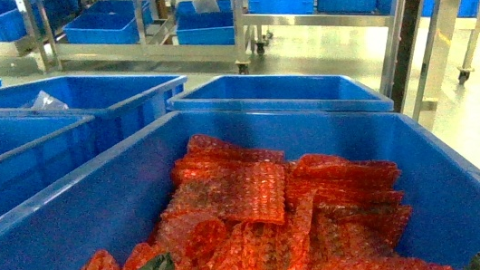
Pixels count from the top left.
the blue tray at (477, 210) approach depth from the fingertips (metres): 0.172
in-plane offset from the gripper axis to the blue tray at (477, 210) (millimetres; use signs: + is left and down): [-149, 100]
